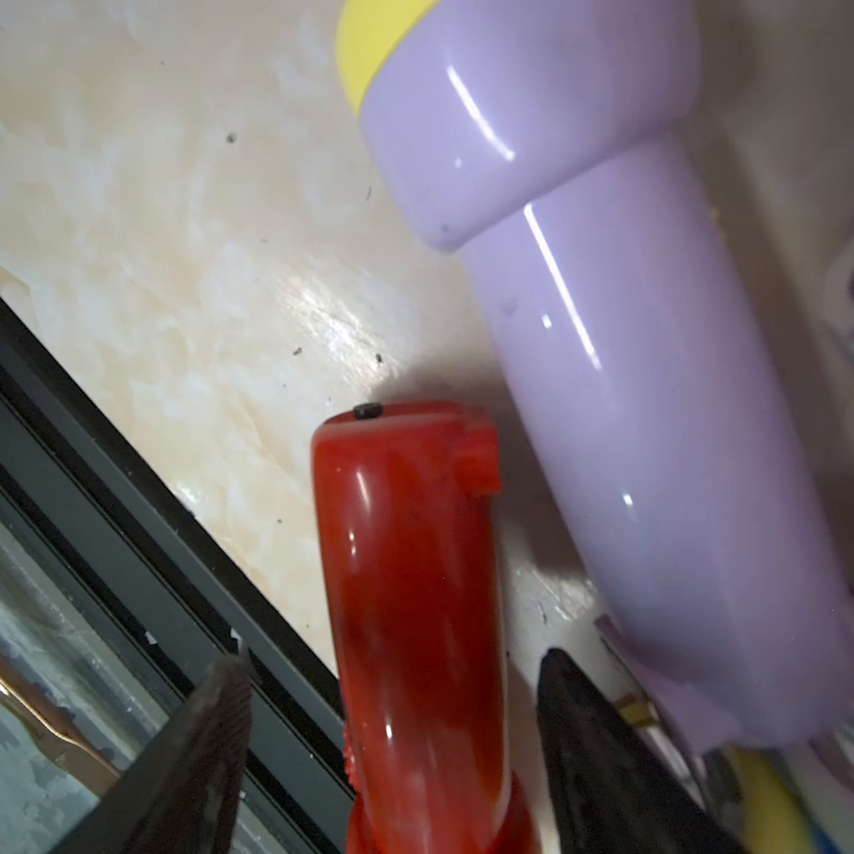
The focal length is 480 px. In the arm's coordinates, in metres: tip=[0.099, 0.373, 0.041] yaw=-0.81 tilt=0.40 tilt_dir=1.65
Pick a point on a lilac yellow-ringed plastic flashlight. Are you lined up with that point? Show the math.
Lilac yellow-ringed plastic flashlight: at (521, 102)
Going straight down, the gripper lands at: (395, 684)
Gap right in the picture ≈ 0.019 m
Gap up in the picture ≈ 0.091 m
Picture right, in the arm's axes = (cos(yaw), sin(yaw)) = (cos(-0.81), sin(-0.81)) = (0.689, -0.724)
Picture up, in the arm's axes = (-sin(yaw), cos(yaw)) = (0.724, 0.689)
Move = gap right × picture right + gap up × picture up = 0.019 × (0.689, -0.724) + 0.091 × (0.724, 0.689) = (0.079, 0.049) m
Goal = tip + move = (0.099, 0.373) + (0.079, 0.049) = (0.178, 0.422) m
Length of the move = √(0.079² + 0.049²) = 0.093 m
Lined up (within 0.02 m)? 0.093 ≥ 0.02, so no
